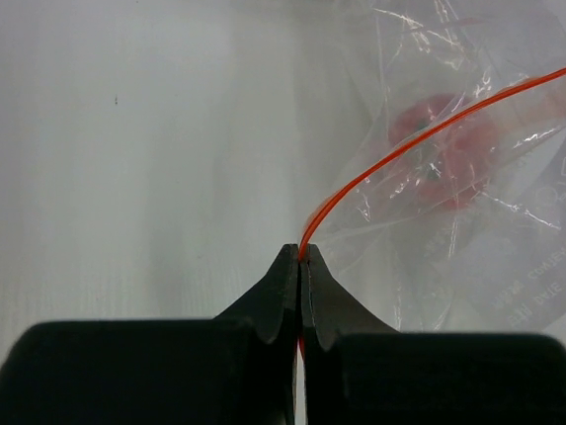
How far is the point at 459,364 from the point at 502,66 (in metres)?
0.390

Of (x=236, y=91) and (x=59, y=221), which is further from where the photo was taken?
(x=236, y=91)

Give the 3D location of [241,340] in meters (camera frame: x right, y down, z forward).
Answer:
(-0.004, 0.012, 0.037)

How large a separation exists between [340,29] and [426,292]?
218 mm

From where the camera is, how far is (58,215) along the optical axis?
238 millimetres

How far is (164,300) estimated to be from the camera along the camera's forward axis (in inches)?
9.54

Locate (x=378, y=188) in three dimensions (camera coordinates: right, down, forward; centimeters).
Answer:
(7.4, -1.9, 29.4)

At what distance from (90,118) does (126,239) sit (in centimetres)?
8.4

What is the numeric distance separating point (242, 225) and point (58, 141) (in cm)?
12.7

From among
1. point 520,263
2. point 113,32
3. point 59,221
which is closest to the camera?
point 59,221

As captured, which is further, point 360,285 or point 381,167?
point 381,167

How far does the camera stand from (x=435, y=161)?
0.314m

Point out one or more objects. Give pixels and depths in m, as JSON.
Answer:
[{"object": "pinkish-red round fruit", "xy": [441, 150], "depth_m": 0.318}]

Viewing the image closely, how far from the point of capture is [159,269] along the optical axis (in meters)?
0.245

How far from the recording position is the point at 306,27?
301 mm

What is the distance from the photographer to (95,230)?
0.241 metres

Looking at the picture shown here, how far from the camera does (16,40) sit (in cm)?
25.2

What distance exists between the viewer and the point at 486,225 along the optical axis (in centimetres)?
30.6
